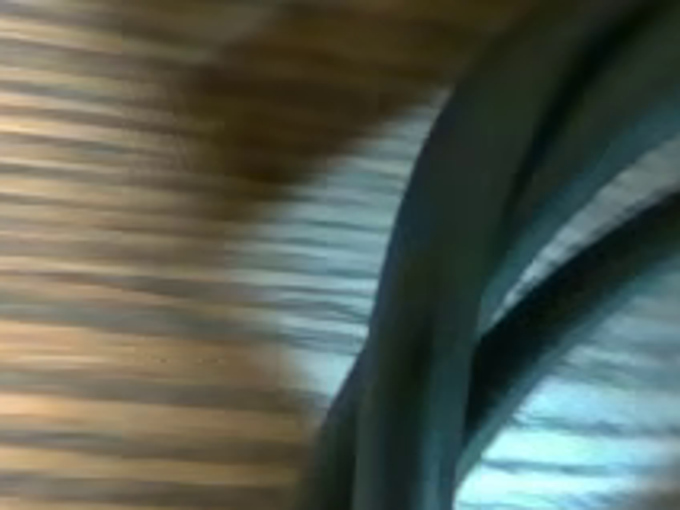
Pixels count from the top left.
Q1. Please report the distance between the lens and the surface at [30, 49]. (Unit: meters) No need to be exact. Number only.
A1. 0.07

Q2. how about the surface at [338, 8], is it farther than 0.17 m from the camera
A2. No.

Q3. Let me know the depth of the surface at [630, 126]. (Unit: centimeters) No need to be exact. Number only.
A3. 8

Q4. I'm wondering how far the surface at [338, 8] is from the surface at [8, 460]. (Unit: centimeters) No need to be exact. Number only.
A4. 4

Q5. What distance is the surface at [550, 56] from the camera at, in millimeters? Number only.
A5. 75

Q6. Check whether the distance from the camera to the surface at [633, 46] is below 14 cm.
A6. Yes.

